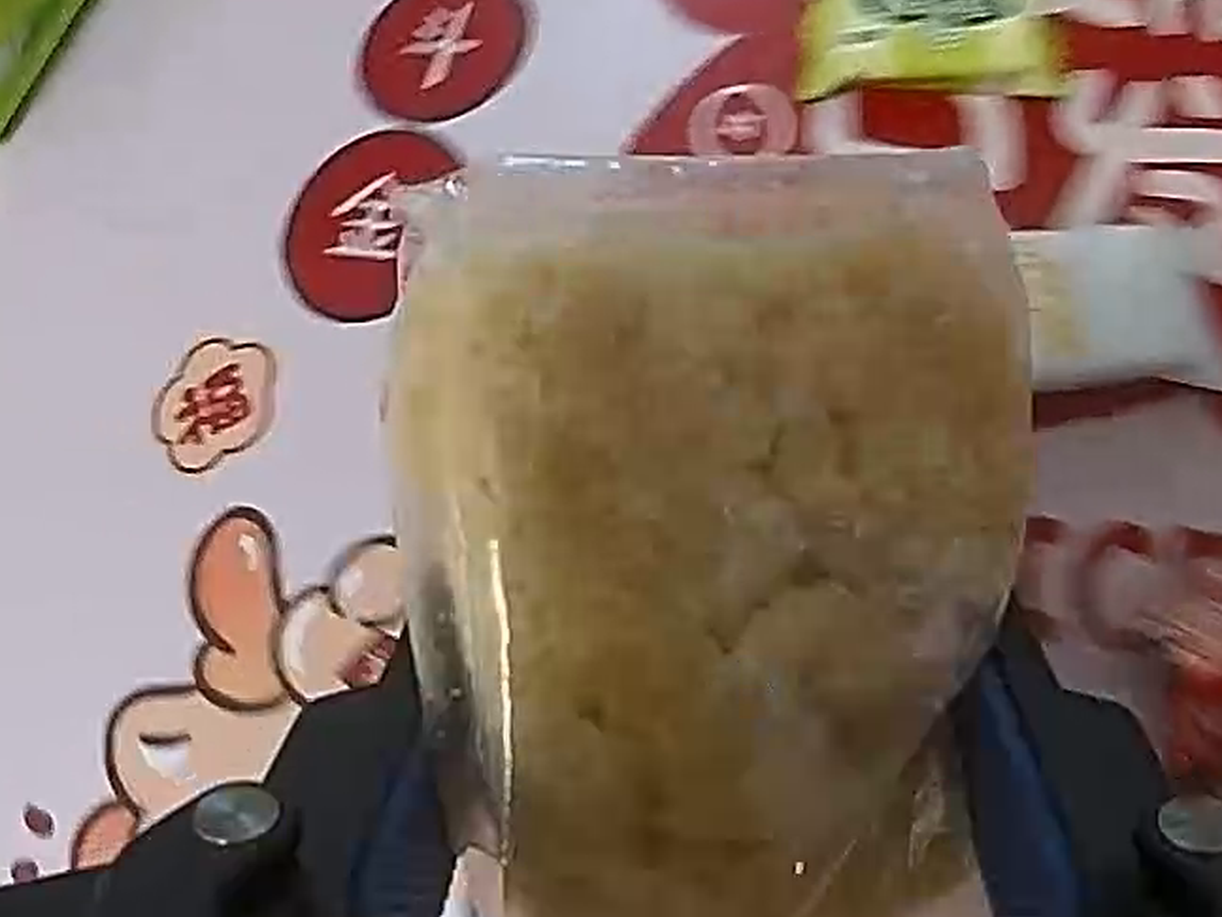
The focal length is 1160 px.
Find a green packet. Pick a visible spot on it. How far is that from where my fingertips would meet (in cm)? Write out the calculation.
Where the fingertips would meet: pixel (698, 610), depth ≈ 13.1 cm
Green packet: pixel (934, 29), depth ≈ 31.2 cm
Forward = object depth - fingertip depth = 31.2 - 13.1 = 18.1 cm
Right of the fingertips ≈ 6.5 cm
Down from the fingertips ≈ -11.2 cm
Straight-line distance = √(forward² + right² + down²) = √(18.1² + 6.5² + (-11.2)²) = 22.3 cm
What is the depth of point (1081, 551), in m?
0.25
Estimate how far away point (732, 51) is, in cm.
33.1
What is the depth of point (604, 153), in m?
0.32
